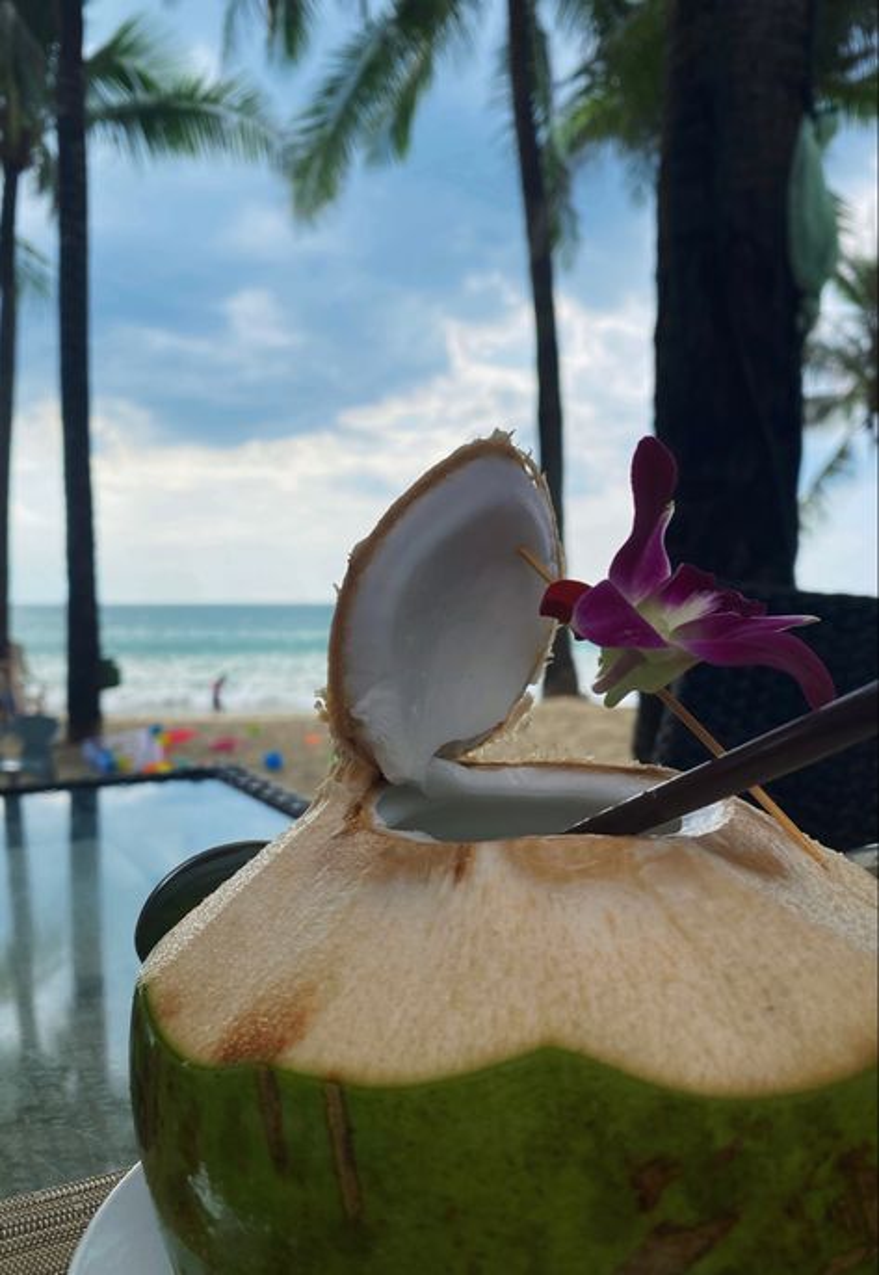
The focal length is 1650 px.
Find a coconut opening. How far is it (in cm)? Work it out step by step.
Position in the image: (517, 801)
Endpoints: (376, 801), (721, 805)
Size in the image = sqrt((721 - 376)^2 + (805 - 801)^2) = 345 px
True size: about 7.9 cm
Distance from the camera = focal length * true size / size in the image = 1650 * 7.9 / 345 = 37.8 cm
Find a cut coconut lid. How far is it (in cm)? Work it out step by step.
Position in the image: (443, 612)
Endpoints: (380, 768), (510, 441)
Size in the image = sqrt((510 - 380)^2 + (768 - 441)^2) = 352 px
True size: about 7.5 cm
Distance from the camera = focal length * true size / size in the image = 1650 * 7.5 / 352 = 35.2 cm
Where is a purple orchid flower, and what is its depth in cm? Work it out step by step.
Position in the image: (671, 606)
Endpoints: (612, 565), (824, 703)
Size in the image = sqrt((824 - 612)^2 + (703 - 565)^2) = 253 px
True size: about 4.7 cm
Distance from the camera = focal length * true size / size in the image = 1650 * 4.7 / 253 = 30.7 cm
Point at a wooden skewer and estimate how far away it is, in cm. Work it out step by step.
Position in the image: (699, 731)
Endpoints: (521, 545), (822, 865)
Size in the image = sqrt((822 - 521)^2 + (865 - 545)^2) = 439 px
True size: about 8.5 cm
Distance from the camera = focal length * true size / size in the image = 1650 * 8.5 / 439 = 31.9 cm
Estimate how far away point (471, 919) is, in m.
0.290
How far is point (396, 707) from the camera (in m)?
0.348
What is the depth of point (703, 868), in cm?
29.8
